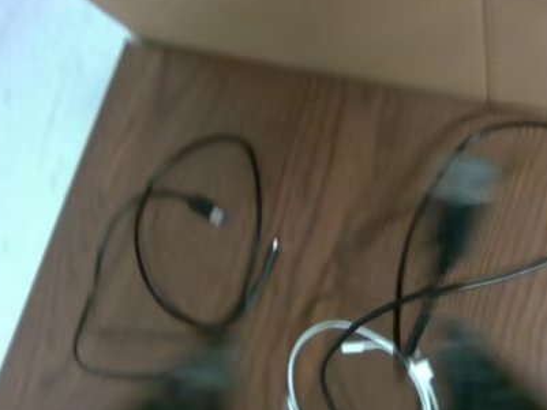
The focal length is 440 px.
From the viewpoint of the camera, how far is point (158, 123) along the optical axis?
19.60 inches

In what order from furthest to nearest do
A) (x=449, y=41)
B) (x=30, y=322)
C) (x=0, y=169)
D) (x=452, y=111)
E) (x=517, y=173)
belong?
1. (x=30, y=322)
2. (x=0, y=169)
3. (x=452, y=111)
4. (x=517, y=173)
5. (x=449, y=41)

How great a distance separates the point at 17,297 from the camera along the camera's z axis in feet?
1.710

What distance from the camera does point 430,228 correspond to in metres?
0.338

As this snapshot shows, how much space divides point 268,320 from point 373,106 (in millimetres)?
209

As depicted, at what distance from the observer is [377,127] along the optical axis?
1.237 feet

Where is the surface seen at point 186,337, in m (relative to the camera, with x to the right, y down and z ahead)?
(-0.080, 0.124, 0.425)

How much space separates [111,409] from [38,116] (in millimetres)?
307

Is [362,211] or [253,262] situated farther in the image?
[253,262]

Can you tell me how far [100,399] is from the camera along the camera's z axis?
0.458 m

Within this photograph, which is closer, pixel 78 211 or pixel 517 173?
pixel 517 173

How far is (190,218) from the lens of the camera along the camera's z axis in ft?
1.480

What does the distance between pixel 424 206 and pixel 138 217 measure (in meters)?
0.296

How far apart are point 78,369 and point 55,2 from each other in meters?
0.374

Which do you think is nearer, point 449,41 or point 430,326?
point 449,41

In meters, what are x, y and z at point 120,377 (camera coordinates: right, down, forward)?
(-0.149, 0.171, 0.452)

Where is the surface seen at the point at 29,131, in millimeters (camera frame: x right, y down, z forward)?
(-248, -75, 484)

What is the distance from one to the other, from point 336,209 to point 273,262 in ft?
0.243

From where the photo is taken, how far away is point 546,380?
28.0 centimetres

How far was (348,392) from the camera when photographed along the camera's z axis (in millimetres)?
343

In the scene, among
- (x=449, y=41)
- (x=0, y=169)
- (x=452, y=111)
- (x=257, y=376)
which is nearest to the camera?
(x=449, y=41)

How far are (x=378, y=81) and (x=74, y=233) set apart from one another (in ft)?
1.222

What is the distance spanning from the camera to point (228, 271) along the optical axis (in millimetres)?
418
